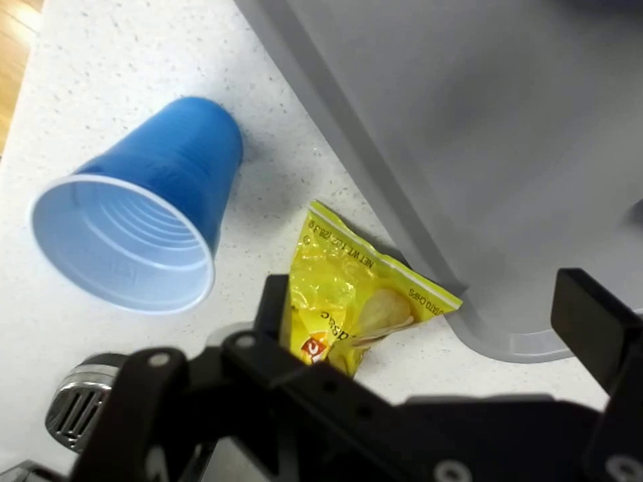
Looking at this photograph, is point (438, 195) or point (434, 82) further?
point (438, 195)

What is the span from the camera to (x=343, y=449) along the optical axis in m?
0.081

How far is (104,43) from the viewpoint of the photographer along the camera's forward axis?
29.9 centimetres

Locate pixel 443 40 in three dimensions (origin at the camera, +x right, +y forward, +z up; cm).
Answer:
(6.6, 26.2, 10.9)

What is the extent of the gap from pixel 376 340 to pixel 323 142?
168 millimetres

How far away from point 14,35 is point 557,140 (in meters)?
1.399

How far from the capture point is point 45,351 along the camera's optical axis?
0.540 m

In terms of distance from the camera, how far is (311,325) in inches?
14.20

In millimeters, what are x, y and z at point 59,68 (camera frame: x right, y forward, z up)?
(-167, 315, 110)

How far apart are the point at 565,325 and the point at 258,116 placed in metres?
0.225

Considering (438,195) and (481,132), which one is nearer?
(481,132)

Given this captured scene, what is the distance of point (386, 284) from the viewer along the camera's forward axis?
1.127 ft

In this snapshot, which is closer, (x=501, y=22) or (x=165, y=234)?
(x=501, y=22)

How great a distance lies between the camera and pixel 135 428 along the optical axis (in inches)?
3.38

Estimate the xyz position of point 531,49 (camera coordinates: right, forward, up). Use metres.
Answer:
(0.112, 0.257, 0.102)

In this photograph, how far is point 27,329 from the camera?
20.40 inches

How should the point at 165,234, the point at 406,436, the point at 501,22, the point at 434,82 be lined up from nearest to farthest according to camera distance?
the point at 406,436 → the point at 501,22 → the point at 434,82 → the point at 165,234

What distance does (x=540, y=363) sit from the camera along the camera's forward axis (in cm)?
39.9

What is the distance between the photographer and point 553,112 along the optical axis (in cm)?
27.7

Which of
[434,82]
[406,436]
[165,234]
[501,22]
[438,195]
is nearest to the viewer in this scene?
[406,436]

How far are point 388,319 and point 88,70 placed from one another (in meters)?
0.257

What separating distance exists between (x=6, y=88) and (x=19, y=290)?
1.137m

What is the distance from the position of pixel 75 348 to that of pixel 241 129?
13.70 inches
